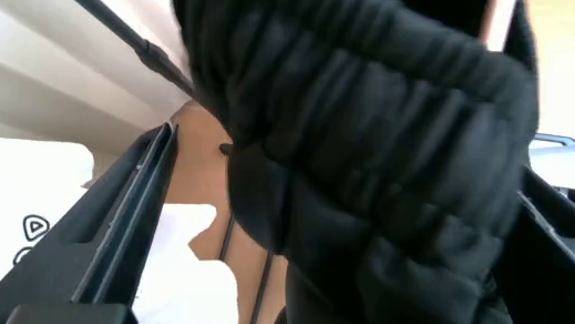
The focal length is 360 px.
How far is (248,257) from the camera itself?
4.035 ft

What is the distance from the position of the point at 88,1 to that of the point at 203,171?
0.989 m

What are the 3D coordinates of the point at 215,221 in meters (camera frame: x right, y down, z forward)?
(-0.253, 0.205, 1.278)

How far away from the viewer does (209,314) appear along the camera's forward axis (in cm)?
71.7

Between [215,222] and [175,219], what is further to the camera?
[215,222]

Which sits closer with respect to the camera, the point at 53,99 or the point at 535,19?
the point at 53,99

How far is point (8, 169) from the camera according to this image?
0.470 m

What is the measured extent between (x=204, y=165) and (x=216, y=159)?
5.2 cm

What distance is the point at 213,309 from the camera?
0.738 meters

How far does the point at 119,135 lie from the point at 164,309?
63.9cm

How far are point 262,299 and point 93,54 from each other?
2.884ft

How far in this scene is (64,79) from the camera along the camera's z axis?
2.681ft

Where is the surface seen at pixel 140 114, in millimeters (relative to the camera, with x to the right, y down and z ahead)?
(-462, -149, 1127)

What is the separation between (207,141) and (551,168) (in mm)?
1044

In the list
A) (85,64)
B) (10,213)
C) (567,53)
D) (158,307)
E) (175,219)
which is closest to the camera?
(10,213)

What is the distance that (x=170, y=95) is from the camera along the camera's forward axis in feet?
4.285

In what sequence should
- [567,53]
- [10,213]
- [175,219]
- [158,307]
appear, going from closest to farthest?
1. [10,213]
2. [158,307]
3. [175,219]
4. [567,53]

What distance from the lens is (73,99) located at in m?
0.833

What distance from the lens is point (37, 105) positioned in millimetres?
781

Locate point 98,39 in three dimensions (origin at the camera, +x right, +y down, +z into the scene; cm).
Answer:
(-48.7, -31.6, 91.3)

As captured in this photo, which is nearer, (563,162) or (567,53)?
(563,162)

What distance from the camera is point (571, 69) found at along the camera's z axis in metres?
1.196

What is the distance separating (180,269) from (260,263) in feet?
1.614
